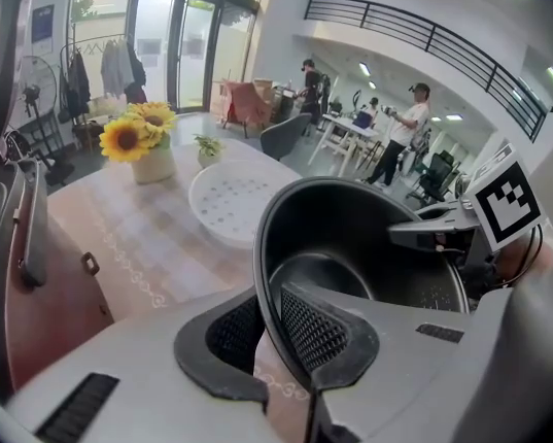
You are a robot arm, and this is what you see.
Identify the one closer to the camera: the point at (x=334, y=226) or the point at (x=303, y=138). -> the point at (x=334, y=226)
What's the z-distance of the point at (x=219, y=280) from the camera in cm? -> 21.2 cm
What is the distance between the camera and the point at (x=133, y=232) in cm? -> 21.0 cm
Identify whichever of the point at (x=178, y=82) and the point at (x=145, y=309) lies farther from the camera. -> the point at (x=178, y=82)
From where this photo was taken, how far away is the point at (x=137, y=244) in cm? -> 20.1 cm
